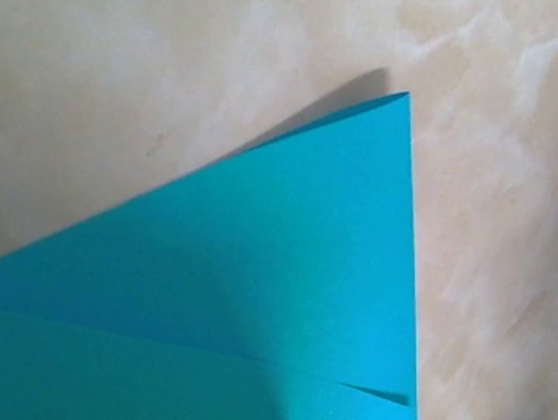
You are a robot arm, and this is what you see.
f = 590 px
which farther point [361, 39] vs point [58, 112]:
point [361, 39]
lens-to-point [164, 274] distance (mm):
68
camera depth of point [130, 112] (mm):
62
